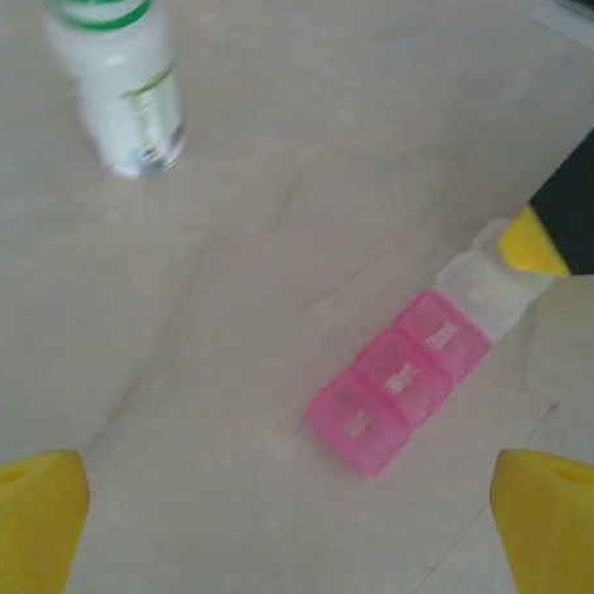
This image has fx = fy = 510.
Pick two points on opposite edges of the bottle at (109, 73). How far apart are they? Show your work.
True span ≈ 4.1 cm
Opposite edges: (75, 79), (173, 62)
Span in pixels = √((173 - 75)² + (79 - 62)²) = 99 px
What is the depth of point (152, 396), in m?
0.229
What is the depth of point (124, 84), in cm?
20.9
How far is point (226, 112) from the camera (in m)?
0.294
